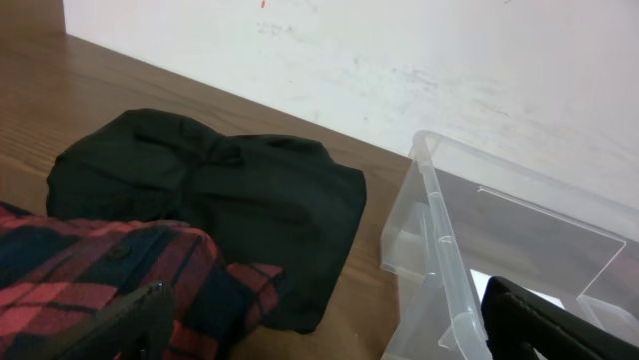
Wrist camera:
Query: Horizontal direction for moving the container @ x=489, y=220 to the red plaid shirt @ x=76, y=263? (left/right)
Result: Left.
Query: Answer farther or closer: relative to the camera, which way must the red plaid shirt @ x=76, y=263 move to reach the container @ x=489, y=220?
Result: Farther.
